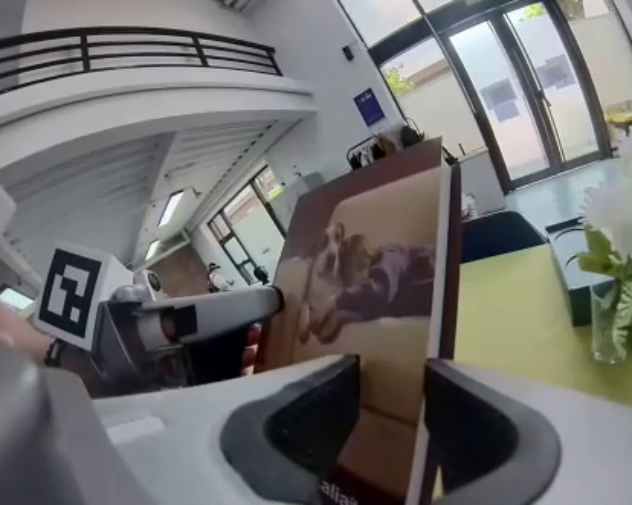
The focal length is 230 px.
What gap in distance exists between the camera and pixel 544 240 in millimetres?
423

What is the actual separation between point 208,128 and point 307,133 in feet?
4.72

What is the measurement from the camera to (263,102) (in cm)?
248.0

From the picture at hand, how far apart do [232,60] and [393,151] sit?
8.026ft

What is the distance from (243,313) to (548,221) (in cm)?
253.1

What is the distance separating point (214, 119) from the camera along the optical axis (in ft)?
7.13

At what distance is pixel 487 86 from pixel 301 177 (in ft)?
9.52

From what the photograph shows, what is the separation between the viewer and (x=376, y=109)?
106.66 inches

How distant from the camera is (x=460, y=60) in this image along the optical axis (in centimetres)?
202.8

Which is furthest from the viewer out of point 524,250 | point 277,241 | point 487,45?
point 277,241

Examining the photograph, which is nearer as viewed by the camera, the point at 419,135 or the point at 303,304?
the point at 303,304

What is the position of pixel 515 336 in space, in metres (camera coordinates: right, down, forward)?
(0.340, 0.159, 0.293)

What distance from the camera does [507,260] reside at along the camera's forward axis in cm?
46.2

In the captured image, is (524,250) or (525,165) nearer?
(524,250)

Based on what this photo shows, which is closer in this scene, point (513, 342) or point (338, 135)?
point (513, 342)

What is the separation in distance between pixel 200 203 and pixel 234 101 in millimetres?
3753

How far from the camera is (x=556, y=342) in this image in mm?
223

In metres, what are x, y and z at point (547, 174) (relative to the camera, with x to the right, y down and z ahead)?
(3.030, -1.094, 1.973)

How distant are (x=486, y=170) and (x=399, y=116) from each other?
1368 millimetres

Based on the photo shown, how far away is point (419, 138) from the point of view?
2.30m

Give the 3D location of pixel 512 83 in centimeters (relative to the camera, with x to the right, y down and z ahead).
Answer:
(231.0, -223.9, 178.4)

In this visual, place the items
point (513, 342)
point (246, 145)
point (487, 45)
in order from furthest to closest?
point (246, 145) > point (487, 45) > point (513, 342)

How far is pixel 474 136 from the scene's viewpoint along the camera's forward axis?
7.793ft
